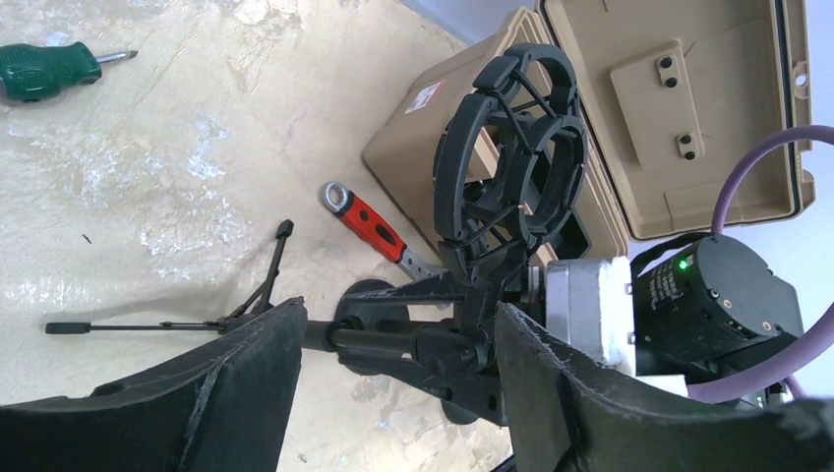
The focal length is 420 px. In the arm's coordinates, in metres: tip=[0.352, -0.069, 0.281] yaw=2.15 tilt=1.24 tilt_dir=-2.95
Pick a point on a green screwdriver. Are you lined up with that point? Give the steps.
Green screwdriver: pixel (41, 71)
Spot straight below the gripper: (147, 321)
Error right in the picture ≈ -0.090 m
Error up in the picture ≈ 0.152 m
Picture right, in the arm's axes = (cos(yaw), sin(yaw)) = (cos(2.15), sin(2.15)) = (-0.547, 0.837)
Picture up, in the arm's axes = (-sin(yaw), cos(yaw)) = (-0.837, -0.547)
Move = error right × picture right + error up × picture up = -0.090 × (-0.547, 0.837) + 0.152 × (-0.837, -0.547) = (-0.078, -0.158) m
Target = tip + move = (0.352, -0.069) + (-0.078, -0.158) = (0.274, -0.227) m
Distance to move = √((-0.078)² + (-0.158)²) = 0.176 m
Lined up (within 0.02 m)? 0.176 ≥ 0.02, so no
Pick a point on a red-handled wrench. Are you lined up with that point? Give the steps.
Red-handled wrench: pixel (354, 211)
Spot straight below the gripper: (147, 321)
Error right in the picture ≈ 0.184 m
Error up in the picture ≈ 0.126 m
Picture right, in the arm's axes = (cos(yaw), sin(yaw)) = (cos(2.15), sin(2.15)) = (-0.547, 0.837)
Picture up, in the arm's axes = (-sin(yaw), cos(yaw)) = (-0.837, -0.547)
Move = error right × picture right + error up × picture up = 0.184 × (-0.547, 0.837) + 0.126 × (-0.837, -0.547) = (-0.206, 0.085) m
Target = tip + move = (0.352, -0.069) + (-0.206, 0.085) = (0.146, 0.016) m
Distance to move = √((-0.206)² + 0.085²) = 0.223 m
Lined up (within 0.02 m)? 0.223 ≥ 0.02, so no
